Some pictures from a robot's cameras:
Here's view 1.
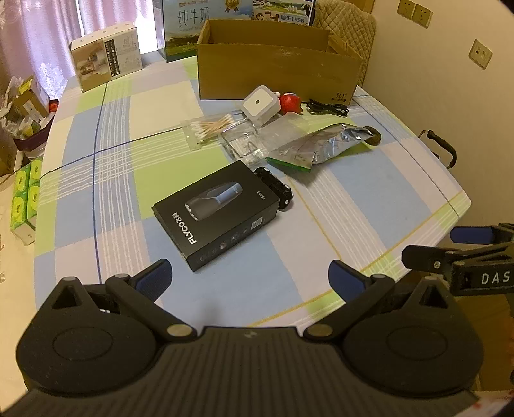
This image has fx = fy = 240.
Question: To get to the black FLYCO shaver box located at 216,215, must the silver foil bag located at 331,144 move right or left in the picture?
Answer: left

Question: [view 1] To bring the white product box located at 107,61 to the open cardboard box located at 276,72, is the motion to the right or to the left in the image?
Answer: right

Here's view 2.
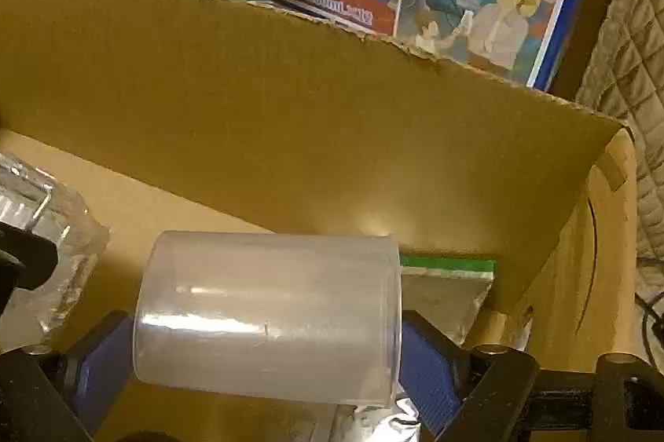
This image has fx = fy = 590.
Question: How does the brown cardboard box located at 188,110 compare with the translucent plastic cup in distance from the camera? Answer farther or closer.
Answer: farther

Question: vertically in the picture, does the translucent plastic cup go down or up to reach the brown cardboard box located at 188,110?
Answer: up

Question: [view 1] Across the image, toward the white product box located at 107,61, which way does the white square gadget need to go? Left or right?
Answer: left

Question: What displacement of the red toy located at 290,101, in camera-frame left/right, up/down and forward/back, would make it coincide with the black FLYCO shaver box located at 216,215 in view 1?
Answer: 0.113m left / 0.206m down / 0.161m back

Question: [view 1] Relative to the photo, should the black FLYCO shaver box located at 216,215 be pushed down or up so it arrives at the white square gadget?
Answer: up

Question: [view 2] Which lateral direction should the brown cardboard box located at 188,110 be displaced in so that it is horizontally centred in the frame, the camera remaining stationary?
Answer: right

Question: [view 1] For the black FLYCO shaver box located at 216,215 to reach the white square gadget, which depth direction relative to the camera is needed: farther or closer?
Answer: farther

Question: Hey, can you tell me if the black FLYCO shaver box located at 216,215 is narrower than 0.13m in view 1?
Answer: yes

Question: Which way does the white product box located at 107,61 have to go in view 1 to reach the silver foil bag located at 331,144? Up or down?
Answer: down

